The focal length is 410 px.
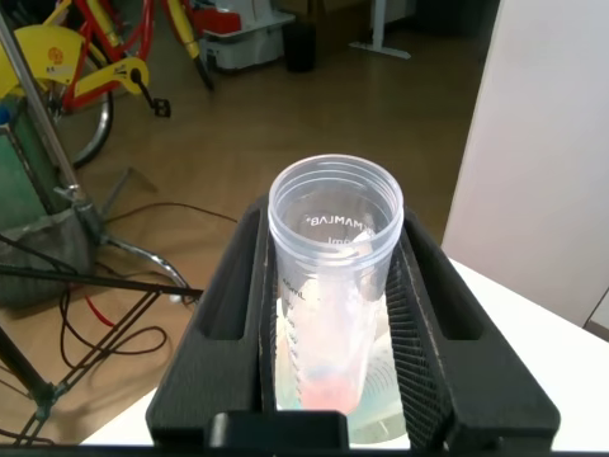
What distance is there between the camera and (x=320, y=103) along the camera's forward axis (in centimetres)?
243.6

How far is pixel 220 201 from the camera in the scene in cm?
171.4

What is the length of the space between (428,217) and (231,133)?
113.5 centimetres

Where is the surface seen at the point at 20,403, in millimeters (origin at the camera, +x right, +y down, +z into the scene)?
(-720, 443, 1005)

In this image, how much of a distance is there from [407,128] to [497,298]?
1.976 m

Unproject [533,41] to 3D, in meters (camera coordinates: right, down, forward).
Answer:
(0.398, -0.326, 0.724)

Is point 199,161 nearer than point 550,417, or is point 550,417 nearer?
point 550,417

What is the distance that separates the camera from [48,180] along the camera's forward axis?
1.306 metres

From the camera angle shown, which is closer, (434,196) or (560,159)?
(560,159)

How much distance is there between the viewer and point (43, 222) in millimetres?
1196

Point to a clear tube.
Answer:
[334, 286]

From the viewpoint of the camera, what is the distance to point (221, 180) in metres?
1.836

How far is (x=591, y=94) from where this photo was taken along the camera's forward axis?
75.3 cm

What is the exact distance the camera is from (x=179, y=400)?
6.6 centimetres

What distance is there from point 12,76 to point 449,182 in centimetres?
182.0

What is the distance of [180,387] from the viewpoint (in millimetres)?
68

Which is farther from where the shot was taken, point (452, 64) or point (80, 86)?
point (452, 64)

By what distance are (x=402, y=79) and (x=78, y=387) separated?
2.429 metres
